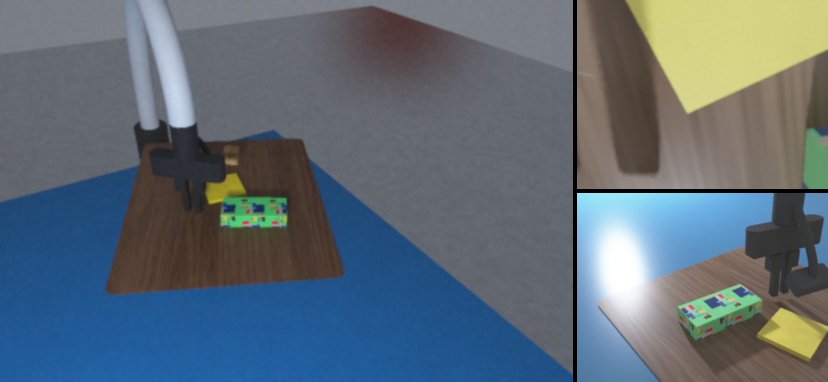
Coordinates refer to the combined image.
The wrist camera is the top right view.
Operator: If I'm looking through this camera, how far away is the point at (577,46)? Answer in a sentence.
Robot: The camera is separated from the point at (577,46) by 0.071 metres.
Operator: Distance of the point at (727,160) from camera < 0.043 metres? Return a boolean.
Robot: false
Operator: Which one is less deep in the scene, the point at (789,141) or the point at (726,73)? Answer in a sentence.
Robot: Weighing the point at (789,141) against the point at (726,73) for camera distance, the nearer is the point at (726,73).
Operator: Find the distance between the point at (653,139) and the camera. Answer in a sentence.
Robot: The camera is separated from the point at (653,139) by 0.087 metres.
Operator: If I'm looking through this camera, how far away is the point at (631,59)? Answer in a sentence.
Robot: From the lens, the point at (631,59) is about 0.075 metres away.
Operator: Has the point at (753,135) got more than 0.2 metres of space between it and the camera? Return a boolean.
Robot: false
